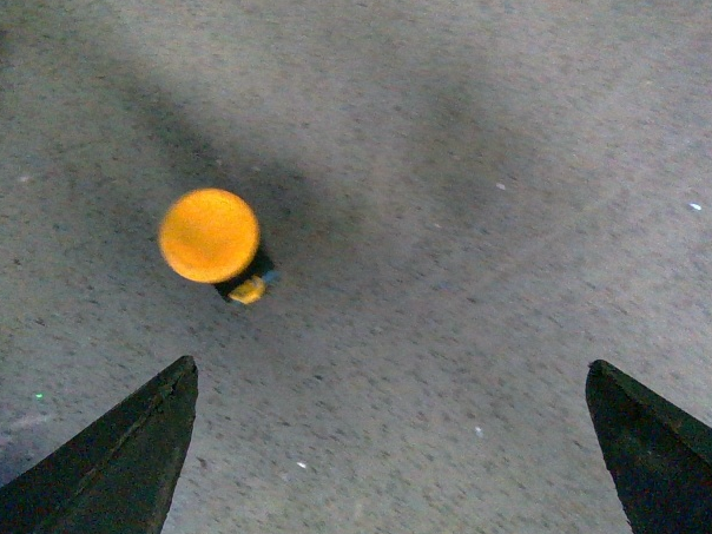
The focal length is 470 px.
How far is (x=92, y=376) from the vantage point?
0.787ft

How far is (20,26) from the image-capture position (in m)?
0.28

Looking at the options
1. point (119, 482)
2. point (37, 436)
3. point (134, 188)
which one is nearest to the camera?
point (119, 482)

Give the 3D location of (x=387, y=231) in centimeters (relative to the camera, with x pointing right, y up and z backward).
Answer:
(1.7, 1.9, -25.7)

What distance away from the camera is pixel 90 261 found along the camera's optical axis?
0.834 ft

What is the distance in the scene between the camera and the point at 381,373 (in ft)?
0.79

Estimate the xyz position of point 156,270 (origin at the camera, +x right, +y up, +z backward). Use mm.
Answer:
(-108, -2, -253)

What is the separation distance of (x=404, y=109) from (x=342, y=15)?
0.07m

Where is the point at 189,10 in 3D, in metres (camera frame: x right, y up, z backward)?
(-0.103, 0.158, -0.286)

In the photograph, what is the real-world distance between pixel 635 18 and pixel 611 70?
0.04 m

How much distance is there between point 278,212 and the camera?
10.23 inches

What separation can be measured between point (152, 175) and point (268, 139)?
0.07 m

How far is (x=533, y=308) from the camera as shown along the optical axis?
24.9cm

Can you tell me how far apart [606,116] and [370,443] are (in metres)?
0.23

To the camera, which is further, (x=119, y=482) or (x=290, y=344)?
(x=290, y=344)

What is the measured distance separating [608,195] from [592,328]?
78 mm

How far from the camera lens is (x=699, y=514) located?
7.1cm

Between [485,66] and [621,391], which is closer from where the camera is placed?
[621,391]

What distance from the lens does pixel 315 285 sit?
250 mm

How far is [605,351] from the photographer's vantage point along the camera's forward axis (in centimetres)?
24.6

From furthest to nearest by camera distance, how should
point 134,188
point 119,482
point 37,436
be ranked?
1. point 134,188
2. point 37,436
3. point 119,482

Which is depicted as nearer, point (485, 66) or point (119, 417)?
point (119, 417)

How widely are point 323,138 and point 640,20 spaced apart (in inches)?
8.61
